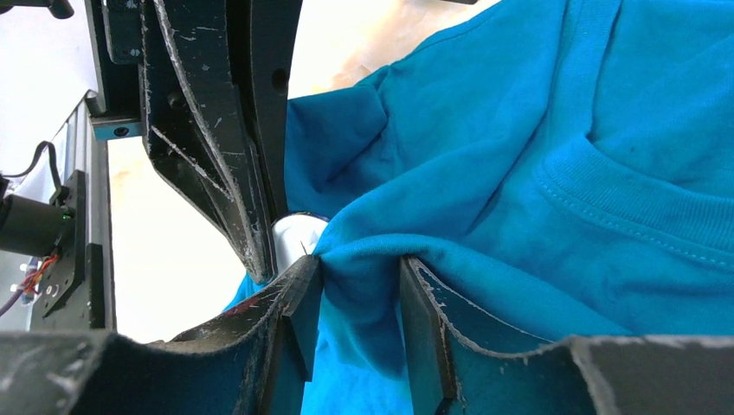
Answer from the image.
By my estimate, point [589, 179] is 14 centimeters from the camera.
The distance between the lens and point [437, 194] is 15 centimeters.
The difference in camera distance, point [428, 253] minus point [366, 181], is -7 centimeters.
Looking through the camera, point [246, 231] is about 15 centimeters away.
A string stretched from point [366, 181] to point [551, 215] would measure 10 centimeters.
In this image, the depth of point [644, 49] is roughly 15 centimeters.
